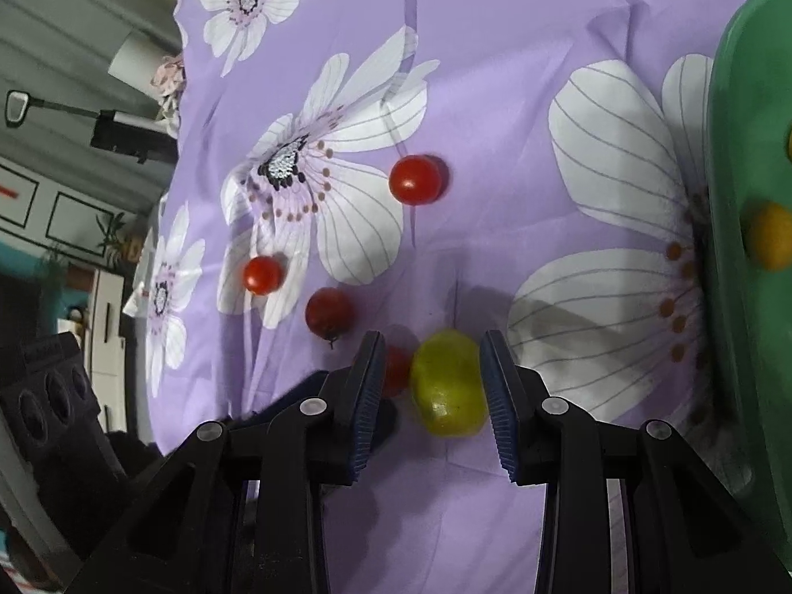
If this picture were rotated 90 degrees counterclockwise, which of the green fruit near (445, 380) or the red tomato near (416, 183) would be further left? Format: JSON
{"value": "the red tomato"}
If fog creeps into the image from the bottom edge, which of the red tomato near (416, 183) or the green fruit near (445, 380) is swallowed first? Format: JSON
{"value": "the green fruit"}
